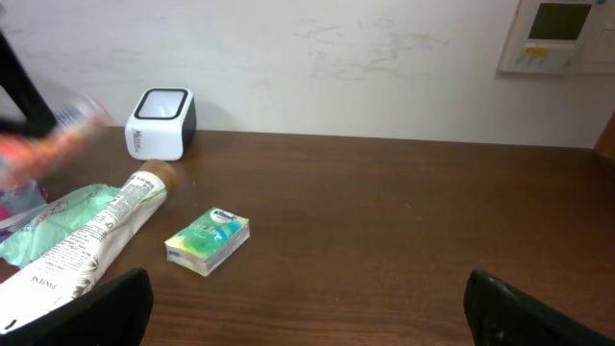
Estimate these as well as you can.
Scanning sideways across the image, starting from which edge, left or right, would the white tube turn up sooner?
left
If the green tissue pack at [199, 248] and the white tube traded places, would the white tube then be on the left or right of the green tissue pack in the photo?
right
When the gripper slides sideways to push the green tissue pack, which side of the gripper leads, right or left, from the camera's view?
left
